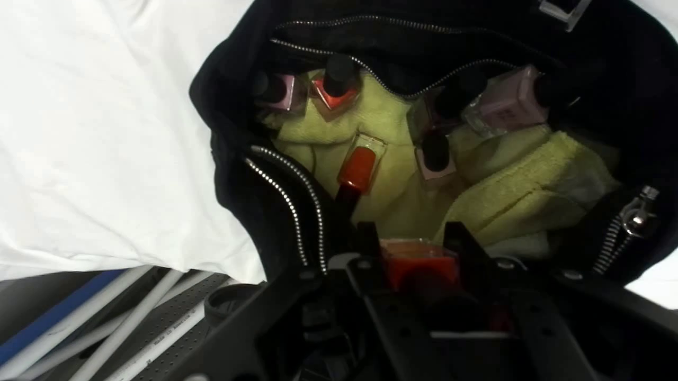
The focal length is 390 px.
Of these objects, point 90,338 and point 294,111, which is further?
point 90,338

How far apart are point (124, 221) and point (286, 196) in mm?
322

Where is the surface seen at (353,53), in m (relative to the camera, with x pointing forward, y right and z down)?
(0.242, 0.007, -0.087)

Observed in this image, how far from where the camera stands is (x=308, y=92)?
0.274m

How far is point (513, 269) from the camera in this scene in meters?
0.125

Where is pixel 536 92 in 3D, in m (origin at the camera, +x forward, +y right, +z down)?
(0.219, 0.110, -0.057)

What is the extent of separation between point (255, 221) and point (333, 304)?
8.4 centimetres

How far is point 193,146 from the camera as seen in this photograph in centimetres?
36.8

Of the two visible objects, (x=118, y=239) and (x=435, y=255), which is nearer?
(x=435, y=255)

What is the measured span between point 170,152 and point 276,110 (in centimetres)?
16.3

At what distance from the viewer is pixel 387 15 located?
0.228 meters

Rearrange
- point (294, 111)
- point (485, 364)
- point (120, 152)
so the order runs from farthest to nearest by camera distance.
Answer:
point (120, 152)
point (294, 111)
point (485, 364)

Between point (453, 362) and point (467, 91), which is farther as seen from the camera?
point (467, 91)

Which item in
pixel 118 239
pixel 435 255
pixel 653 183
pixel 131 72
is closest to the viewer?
pixel 435 255

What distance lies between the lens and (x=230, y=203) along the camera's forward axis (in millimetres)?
187

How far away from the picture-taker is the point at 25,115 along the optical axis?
387mm

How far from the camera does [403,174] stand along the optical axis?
1.014 feet

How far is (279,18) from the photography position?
21.4 centimetres

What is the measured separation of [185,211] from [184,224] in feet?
0.054

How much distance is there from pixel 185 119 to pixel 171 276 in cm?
78.3

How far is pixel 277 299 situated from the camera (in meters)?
0.107

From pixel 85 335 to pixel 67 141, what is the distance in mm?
785

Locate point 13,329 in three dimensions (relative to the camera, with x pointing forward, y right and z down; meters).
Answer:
(0.966, -0.813, 0.341)
